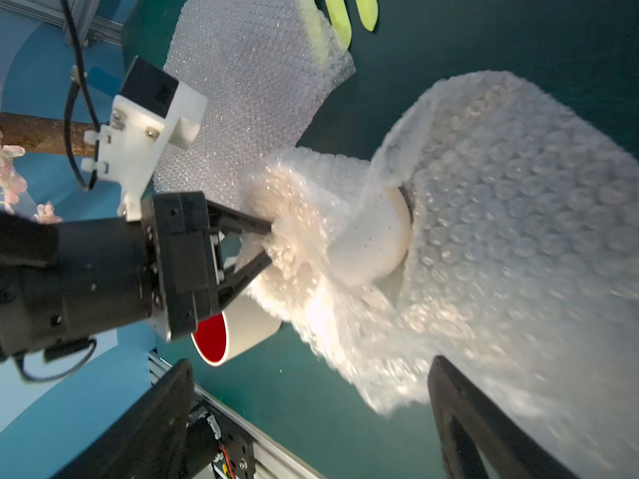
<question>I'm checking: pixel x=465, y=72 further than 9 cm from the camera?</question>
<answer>yes</answer>
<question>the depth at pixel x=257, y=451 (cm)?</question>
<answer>Estimated at 39.2 cm.</answer>
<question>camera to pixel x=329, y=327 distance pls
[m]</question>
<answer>0.160 m from the camera.</answer>
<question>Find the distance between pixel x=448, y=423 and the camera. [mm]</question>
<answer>The depth is 91 mm.</answer>
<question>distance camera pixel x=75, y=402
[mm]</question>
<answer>Roughly 551 mm.</answer>
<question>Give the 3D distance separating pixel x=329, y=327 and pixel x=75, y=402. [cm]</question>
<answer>I get 71.4 cm.</answer>
